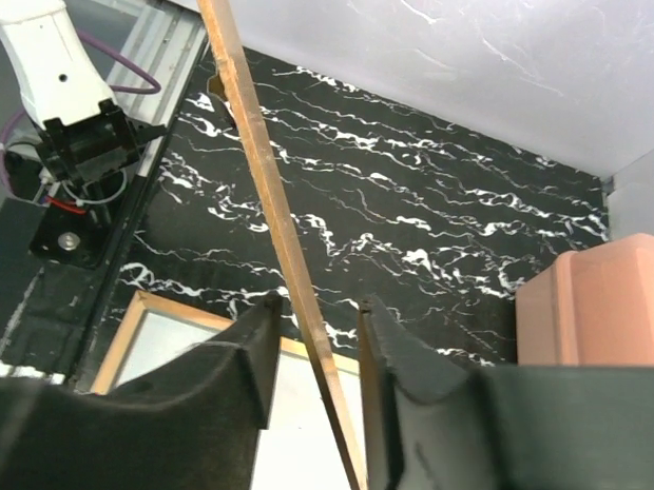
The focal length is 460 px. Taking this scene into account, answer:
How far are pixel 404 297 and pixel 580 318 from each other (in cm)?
20.8

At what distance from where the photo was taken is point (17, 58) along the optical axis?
0.353m

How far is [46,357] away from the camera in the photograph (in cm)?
45.9

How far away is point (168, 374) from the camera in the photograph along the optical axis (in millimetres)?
82

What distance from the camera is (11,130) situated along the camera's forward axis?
1.742 ft

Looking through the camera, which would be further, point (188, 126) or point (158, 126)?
point (188, 126)

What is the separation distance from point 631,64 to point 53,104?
0.698m

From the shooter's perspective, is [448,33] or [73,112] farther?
[448,33]

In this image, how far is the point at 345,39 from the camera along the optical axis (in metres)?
0.656

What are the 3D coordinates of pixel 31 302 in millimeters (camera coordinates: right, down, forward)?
(-302, 59, 472)

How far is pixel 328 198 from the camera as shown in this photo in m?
0.621

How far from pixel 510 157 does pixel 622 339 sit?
38.4cm

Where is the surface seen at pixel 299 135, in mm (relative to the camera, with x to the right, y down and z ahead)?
(-39, -154, 646)

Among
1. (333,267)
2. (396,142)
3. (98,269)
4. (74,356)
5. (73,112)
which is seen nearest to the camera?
(73,112)

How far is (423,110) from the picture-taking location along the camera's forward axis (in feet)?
2.414

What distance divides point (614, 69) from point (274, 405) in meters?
0.636

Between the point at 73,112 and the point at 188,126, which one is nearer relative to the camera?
the point at 73,112

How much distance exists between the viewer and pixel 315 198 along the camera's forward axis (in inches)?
24.23

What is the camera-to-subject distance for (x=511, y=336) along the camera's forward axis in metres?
0.623

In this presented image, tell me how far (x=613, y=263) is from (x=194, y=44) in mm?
611

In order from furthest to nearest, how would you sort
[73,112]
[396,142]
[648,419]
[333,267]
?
1. [396,142]
2. [333,267]
3. [73,112]
4. [648,419]

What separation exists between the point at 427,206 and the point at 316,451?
36.6 cm

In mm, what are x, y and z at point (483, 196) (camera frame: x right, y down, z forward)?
(244, -75, 704)
